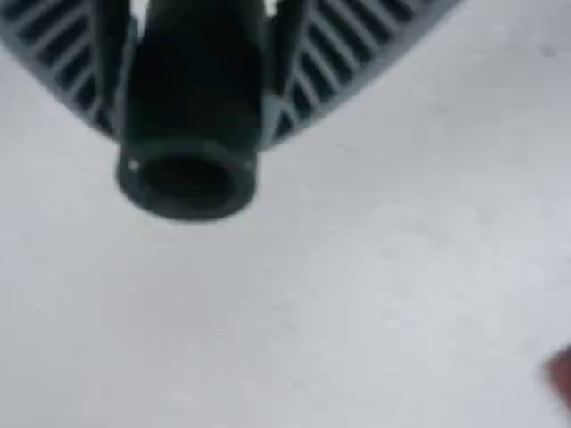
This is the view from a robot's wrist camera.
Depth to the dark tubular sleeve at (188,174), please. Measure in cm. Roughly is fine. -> 6 centimeters.
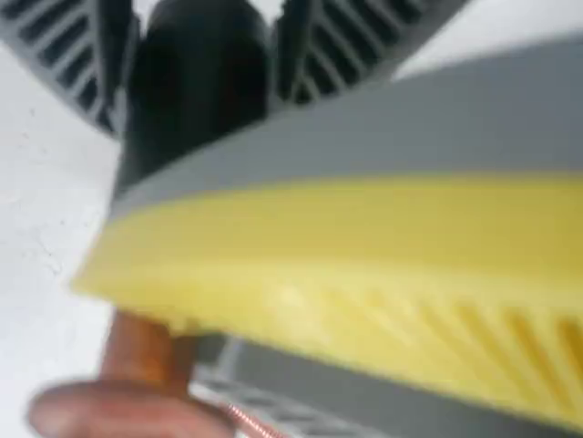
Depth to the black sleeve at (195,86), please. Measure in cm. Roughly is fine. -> 8 centimeters.
